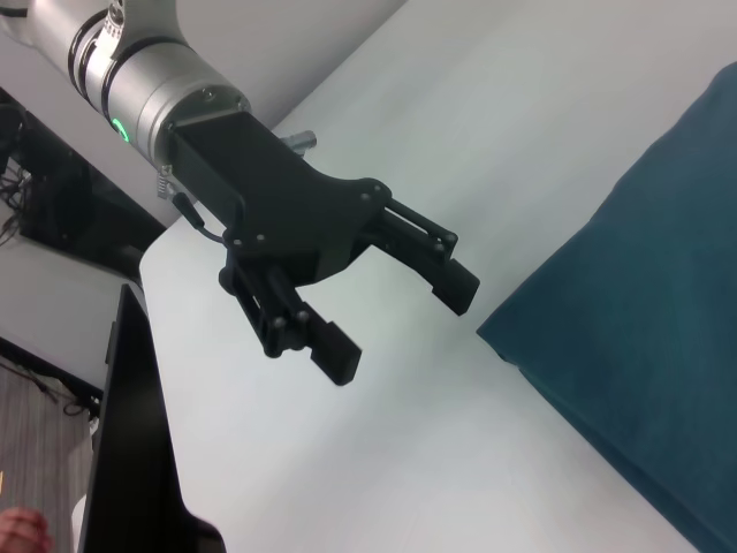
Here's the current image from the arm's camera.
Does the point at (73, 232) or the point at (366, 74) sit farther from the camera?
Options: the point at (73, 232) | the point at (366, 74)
the point at (73, 232)

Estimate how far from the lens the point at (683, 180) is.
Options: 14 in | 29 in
14 in

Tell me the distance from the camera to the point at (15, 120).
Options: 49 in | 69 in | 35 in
49 in

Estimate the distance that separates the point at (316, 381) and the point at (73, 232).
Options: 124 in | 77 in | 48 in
48 in

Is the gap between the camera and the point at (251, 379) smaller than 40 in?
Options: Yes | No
Yes

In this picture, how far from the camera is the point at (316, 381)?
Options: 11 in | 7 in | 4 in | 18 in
18 in

